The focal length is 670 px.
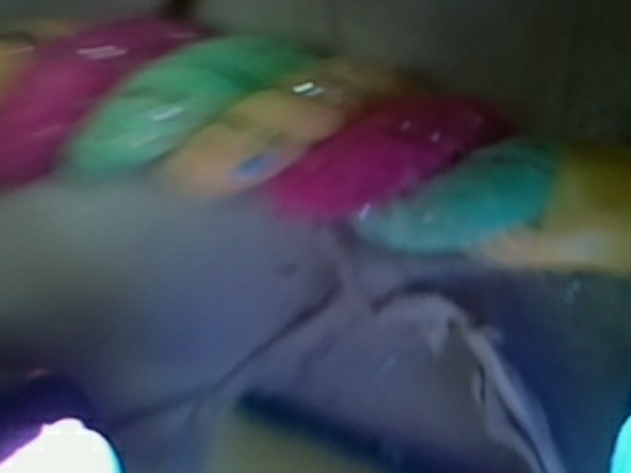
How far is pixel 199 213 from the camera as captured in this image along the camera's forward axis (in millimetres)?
86

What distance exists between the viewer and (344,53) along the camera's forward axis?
7.7 centimetres

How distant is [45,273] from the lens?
87 mm

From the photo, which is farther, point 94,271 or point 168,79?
point 94,271

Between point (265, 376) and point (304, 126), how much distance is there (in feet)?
0.124

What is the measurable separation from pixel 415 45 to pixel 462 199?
0.024 metres

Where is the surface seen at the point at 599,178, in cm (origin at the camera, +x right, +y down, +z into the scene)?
(2.6, -0.5, 6.0)

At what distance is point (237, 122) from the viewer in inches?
2.45

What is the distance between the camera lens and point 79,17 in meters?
0.079

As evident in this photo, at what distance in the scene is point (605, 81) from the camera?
77mm

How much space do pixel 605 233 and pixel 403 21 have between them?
0.034 m

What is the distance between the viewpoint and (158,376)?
0.288 feet

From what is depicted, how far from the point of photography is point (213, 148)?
0.063m

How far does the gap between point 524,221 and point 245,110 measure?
0.028m

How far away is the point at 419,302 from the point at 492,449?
2.1cm

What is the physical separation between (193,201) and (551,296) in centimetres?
4.6

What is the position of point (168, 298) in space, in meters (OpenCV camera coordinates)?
(-0.019, 0.008, 0.087)

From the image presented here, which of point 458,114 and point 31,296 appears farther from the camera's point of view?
point 31,296

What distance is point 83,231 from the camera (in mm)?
86

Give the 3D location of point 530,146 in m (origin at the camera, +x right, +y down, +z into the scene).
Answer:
(0.020, -0.008, 0.061)
